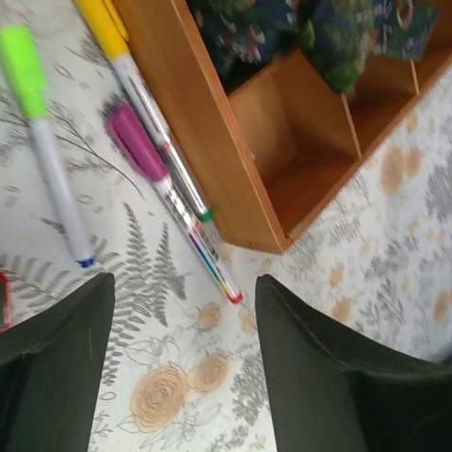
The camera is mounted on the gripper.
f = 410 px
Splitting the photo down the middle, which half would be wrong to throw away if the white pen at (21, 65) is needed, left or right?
left
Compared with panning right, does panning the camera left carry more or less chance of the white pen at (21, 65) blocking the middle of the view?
more
